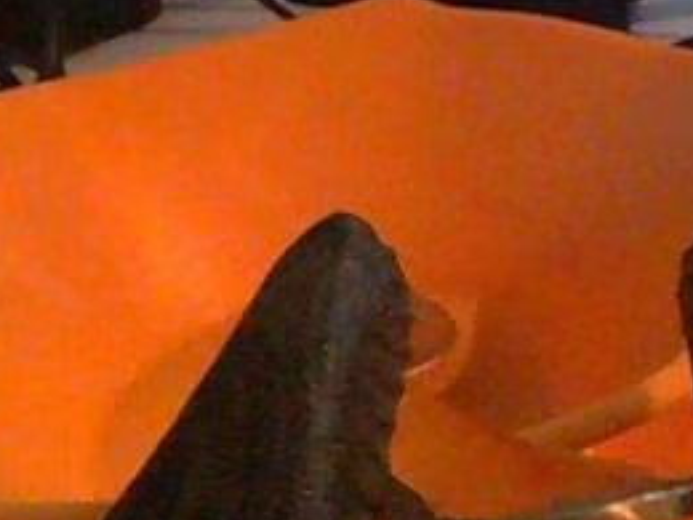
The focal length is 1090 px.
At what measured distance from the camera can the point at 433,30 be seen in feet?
0.875

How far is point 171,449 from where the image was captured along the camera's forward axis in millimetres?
74

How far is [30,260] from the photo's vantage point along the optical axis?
24.9 cm

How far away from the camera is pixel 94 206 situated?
10.30 inches

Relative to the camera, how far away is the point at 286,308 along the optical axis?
0.086m

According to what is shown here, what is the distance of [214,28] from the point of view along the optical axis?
1.745 ft

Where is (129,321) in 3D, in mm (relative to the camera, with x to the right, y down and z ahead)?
(-49, 14, 256)

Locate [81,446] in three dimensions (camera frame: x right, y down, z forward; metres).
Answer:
(-0.053, 0.038, 0.229)

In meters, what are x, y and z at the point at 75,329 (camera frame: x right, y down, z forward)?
(-0.059, 0.015, 0.248)

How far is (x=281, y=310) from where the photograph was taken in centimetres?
8.6

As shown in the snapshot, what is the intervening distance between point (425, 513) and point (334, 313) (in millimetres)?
24

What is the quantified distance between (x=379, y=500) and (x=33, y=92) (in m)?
0.210

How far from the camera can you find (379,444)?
0.079 metres

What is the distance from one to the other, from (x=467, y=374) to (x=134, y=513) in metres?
0.162

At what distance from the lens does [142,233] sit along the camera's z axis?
265 millimetres
